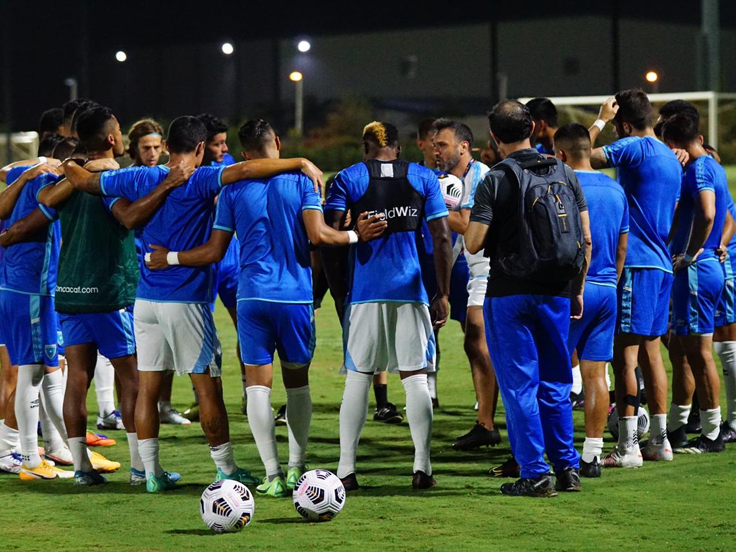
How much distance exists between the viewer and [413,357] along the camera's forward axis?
41.8 feet

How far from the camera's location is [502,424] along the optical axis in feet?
55.8

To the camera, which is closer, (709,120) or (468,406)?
(468,406)

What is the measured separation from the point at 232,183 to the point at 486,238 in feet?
4.61

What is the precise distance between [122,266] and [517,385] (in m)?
2.53

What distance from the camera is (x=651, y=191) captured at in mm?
13911

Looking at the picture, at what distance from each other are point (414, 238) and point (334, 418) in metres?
4.93

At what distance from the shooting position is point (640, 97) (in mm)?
13981

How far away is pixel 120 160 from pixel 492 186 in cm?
668

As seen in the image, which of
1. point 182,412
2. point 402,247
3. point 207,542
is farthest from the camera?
point 182,412

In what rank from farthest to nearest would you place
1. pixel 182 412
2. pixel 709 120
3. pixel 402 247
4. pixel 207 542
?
pixel 709 120
pixel 182 412
pixel 402 247
pixel 207 542

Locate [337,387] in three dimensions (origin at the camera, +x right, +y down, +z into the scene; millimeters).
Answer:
(-274, 995, 20359)

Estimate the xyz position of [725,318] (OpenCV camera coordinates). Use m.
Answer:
(2.43, 0.29, 15.51)

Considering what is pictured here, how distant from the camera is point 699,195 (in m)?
14.5

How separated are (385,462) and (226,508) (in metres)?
3.49

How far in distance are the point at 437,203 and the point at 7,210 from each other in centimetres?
285

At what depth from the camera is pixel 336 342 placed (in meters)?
25.4

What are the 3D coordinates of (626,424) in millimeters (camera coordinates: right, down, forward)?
(1565, 895, 13824)

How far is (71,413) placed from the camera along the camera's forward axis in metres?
13.2

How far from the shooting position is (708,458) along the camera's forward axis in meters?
14.3

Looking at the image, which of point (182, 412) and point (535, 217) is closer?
point (535, 217)

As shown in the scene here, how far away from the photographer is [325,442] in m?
15.8

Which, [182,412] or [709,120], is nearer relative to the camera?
[182,412]
